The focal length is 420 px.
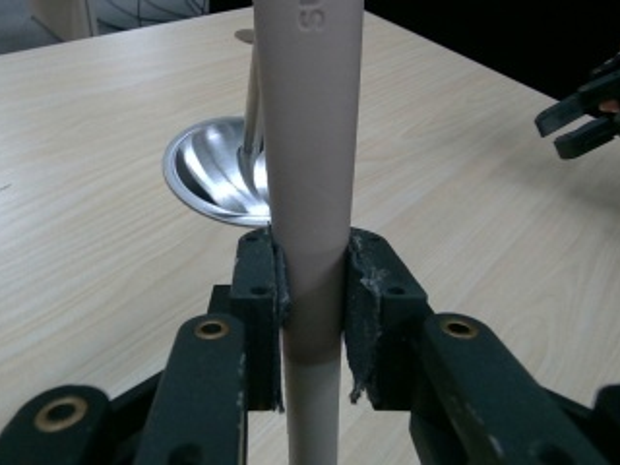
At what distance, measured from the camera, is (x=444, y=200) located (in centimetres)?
39.3

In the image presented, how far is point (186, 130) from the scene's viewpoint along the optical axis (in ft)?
1.240

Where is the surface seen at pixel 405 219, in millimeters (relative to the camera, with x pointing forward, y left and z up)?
(361, -79, 11)

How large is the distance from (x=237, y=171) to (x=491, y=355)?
309mm

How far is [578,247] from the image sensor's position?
1.271 ft

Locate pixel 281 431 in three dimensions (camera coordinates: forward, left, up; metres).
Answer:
(0.220, 0.015, -0.105)

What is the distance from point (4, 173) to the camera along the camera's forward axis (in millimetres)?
298

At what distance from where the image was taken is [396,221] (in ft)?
1.169

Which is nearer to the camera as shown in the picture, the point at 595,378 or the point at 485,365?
the point at 485,365

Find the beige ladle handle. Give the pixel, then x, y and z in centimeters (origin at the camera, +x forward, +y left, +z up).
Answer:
(310,194), at (8.3, 0.0, 0.7)

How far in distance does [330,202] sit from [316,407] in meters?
0.069

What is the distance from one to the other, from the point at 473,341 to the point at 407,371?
1.7 cm

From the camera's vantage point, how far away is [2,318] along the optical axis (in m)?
0.224

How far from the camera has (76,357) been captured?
22.0 centimetres

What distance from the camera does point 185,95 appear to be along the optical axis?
1.393ft

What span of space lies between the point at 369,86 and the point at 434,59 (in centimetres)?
16.6

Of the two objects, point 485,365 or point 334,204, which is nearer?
point 485,365

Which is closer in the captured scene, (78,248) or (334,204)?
(334,204)
